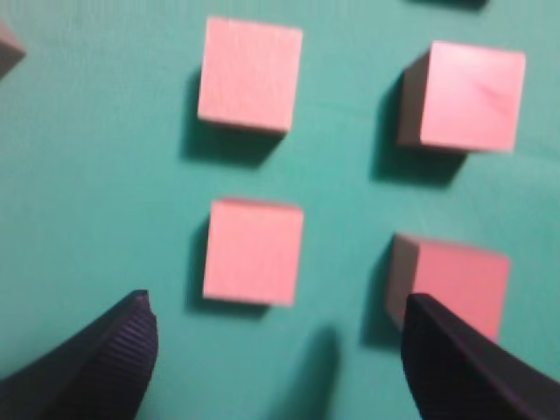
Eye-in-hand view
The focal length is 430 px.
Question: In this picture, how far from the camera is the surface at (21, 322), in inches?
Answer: about 6.6 inches

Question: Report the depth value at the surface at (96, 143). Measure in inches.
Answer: about 6.4 inches

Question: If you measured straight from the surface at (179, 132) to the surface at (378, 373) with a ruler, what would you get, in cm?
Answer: about 12.2 centimeters

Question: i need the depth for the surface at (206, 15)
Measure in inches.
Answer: about 6.3 inches

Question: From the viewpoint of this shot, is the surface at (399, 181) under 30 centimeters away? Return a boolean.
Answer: true

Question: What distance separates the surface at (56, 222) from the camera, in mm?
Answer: about 164 millimeters

